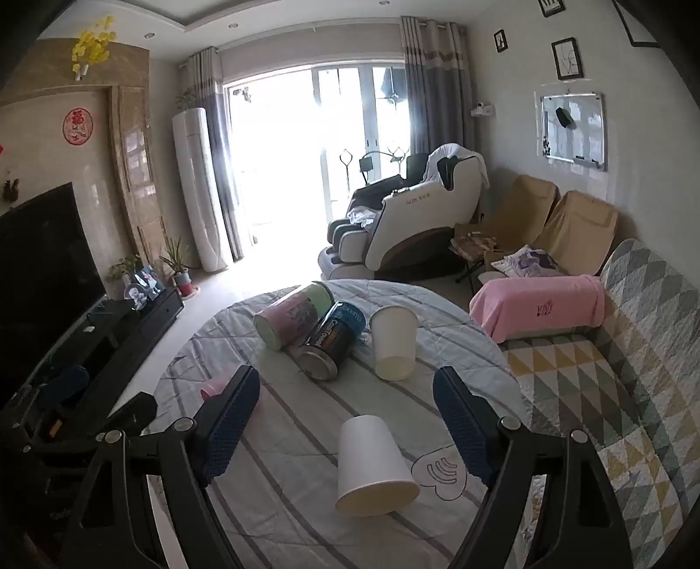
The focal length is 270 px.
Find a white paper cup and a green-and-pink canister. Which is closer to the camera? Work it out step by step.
White paper cup: at (394, 342), depth ~ 34.1 cm
Green-and-pink canister: at (293, 320), depth ~ 40.9 cm
Comparison: 34.1 < 40.9
Answer: white paper cup
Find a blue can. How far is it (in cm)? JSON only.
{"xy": [333, 346], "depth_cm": 34.4}
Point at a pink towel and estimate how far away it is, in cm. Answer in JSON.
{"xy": [543, 307], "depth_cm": 75.9}
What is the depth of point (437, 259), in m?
1.950
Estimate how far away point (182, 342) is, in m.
1.590
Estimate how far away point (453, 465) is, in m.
0.227
